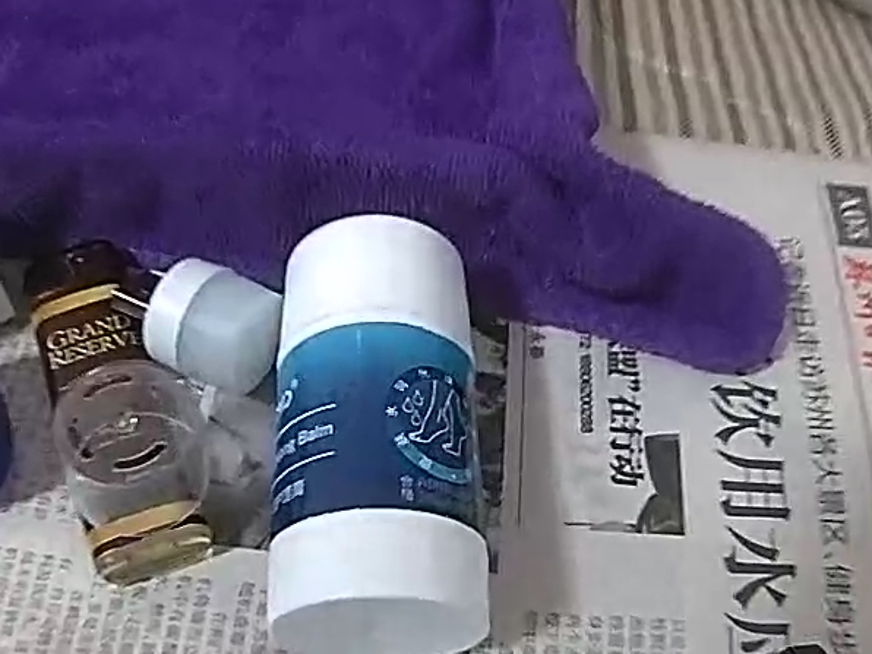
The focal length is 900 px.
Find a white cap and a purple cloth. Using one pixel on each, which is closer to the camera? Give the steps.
White cap: pixel (209, 327), depth: about 17.1 cm
Purple cloth: pixel (177, 24), depth: about 25.0 cm
Compare the depths: 17.1 < 25.0
Answer: white cap
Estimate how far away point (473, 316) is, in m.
0.195
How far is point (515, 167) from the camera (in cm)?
17.0
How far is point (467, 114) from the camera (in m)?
0.225
